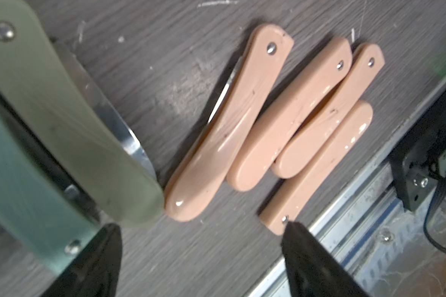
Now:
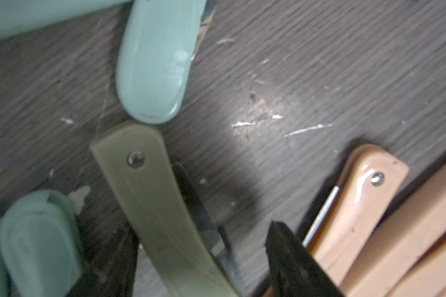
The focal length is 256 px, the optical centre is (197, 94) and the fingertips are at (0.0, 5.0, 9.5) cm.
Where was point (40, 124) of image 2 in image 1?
out of view
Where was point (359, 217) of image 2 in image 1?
[258, 81]
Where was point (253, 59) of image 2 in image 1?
out of view
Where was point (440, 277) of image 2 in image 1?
[316, 140]
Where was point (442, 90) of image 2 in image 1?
out of view
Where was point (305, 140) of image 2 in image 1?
[215, 13]
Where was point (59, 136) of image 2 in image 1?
out of view
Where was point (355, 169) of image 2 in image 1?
[255, 40]
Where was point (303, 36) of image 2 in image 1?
out of view
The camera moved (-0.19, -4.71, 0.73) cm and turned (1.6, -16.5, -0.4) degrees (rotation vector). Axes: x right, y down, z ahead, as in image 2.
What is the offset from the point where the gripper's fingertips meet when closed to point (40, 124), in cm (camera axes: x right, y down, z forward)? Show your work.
Match in image 1: out of view, so can't triangulate
Depth by eye ≈ 8.1 cm
Right of the camera = (x − centre x) × depth / focal length = (40 − 197) × 8.1 / 256 = -5.0 cm
Down from the camera = (y − centre y) × depth / focal length = (124 − 94) × 8.1 / 256 = 0.9 cm
Offset = (right, down, depth) − fingertips = (-5.0, 0.9, 8.1) − (0.0, 5.0, 9.5) = (-5.0, -4.1, -1.4) cm
If I closed now, would that point be between the fingertips? no
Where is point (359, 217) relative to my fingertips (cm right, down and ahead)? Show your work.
Match in image 1: (258, 81)
Lens distortion: small
Without the rotation = (258, 81) rotated by (-1.6, 16.5, 0.4) degrees = (344, 88)
Shift in y = 88 − 217 = -129 px
Pixels from centre = 88 − 94 = -6 px
Depth = (focal length × move down − pixels from centre × move ahead) / shift = (256 × (-4.71) − (-6) × 0.73) / (-129) = (-1205.76 − (-4.38)) / (-129) = -1201.38 / (-129) = 9.3 cm
Right of the camera ≈ 5.8 cm
Down from the camera ≈ 4.3 cm
Offset = (right, down, depth) − fingertips = (5.8, 4.3, 9.3) − (0.0, 5.0, 9.5) = (5.8, -0.7, -0.2) cm
If I closed now, would that point be between the fingertips? no
